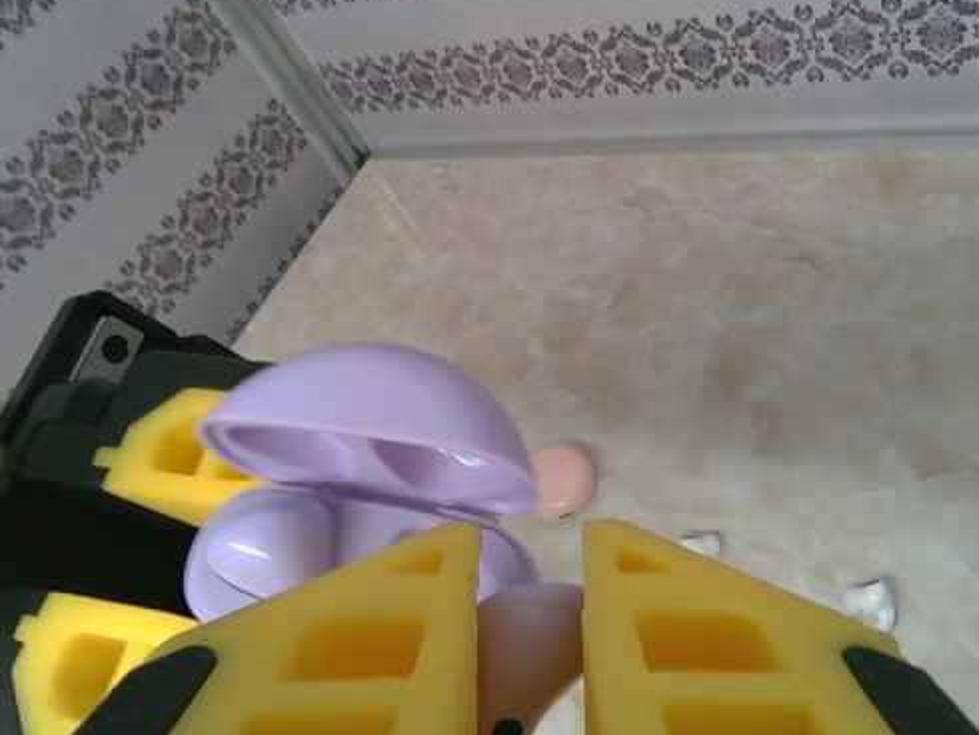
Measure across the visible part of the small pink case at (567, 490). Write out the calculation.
True size: about 4.6 cm
Edges: (562, 443), (570, 516)
Size in the image = sqrt((570 - 562)^2 + (516 - 443)^2) = 73 px
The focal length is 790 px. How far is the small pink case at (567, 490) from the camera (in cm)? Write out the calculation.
Distance from the camera = focal length * true size / size in the image = 790 * 4.6 / 73 = 49.8 cm
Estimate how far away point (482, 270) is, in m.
0.681
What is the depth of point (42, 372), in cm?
15.5
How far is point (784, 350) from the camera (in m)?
0.506
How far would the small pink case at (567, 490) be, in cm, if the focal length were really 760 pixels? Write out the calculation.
Distance from the camera = focal length * true size / size in the image = 760 * 4.6 / 73 = 47.9 cm
